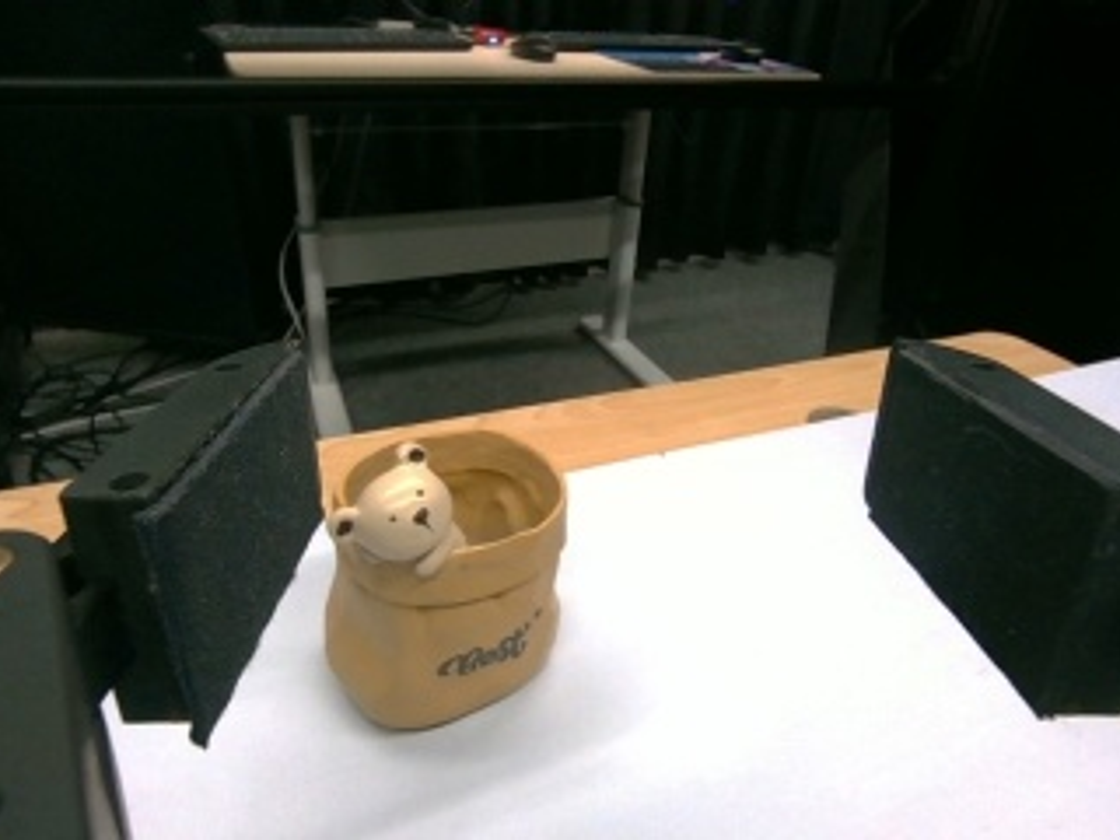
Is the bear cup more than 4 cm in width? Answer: yes
